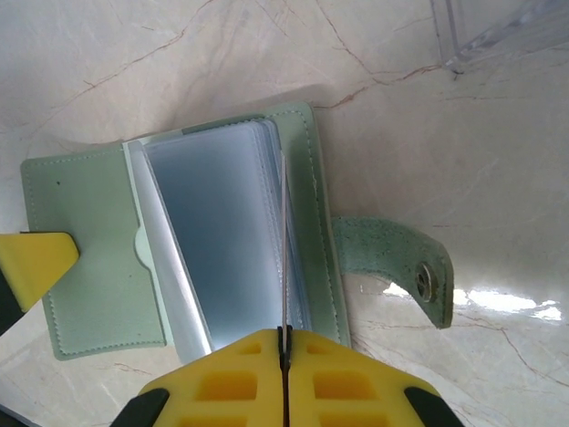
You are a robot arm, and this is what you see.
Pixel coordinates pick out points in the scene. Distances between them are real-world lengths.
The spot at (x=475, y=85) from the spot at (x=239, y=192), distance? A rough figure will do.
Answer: 76 millimeters
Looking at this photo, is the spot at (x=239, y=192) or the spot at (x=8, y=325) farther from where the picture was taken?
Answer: The spot at (x=8, y=325)
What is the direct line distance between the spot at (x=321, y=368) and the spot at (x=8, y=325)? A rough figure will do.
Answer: 140 millimeters
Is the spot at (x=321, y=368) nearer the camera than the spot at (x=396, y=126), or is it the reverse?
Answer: The spot at (x=321, y=368)
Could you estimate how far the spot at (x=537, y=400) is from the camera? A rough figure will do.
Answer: 115 millimeters
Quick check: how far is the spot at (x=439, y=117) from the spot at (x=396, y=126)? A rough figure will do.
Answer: 13 millimeters
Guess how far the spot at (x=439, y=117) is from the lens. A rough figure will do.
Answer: 108 millimeters
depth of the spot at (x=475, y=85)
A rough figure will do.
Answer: 101 millimeters
